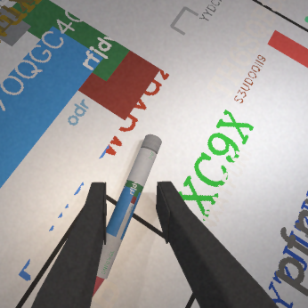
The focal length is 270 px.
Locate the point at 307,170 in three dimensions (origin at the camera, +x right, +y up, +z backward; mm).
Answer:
(84, -8, -165)

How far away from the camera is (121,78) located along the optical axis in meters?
0.151

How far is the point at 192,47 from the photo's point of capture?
16.7 cm

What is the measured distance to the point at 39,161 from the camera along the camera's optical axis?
130mm

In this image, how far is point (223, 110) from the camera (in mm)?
162

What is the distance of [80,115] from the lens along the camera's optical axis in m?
0.141

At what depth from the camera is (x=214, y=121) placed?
0.159 m

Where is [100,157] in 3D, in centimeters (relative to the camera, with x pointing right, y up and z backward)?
(-2.9, -0.2, -13.8)

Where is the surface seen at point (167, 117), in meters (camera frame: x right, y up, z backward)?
(0.006, 0.021, -0.152)

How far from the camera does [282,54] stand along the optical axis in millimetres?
181

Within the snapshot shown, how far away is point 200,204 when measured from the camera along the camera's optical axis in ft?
0.477

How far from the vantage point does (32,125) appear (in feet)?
0.437
